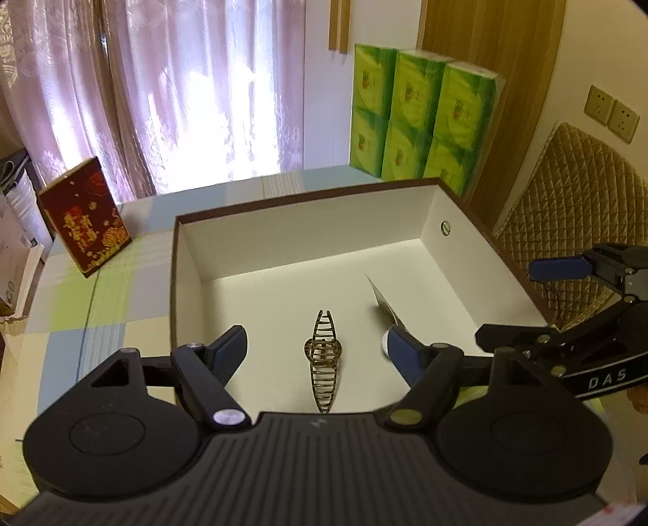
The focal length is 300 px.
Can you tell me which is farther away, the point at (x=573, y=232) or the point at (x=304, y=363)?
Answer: point at (x=573, y=232)
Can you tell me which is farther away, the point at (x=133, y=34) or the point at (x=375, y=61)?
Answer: point at (x=133, y=34)
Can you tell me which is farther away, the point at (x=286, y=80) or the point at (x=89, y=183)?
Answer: point at (x=286, y=80)
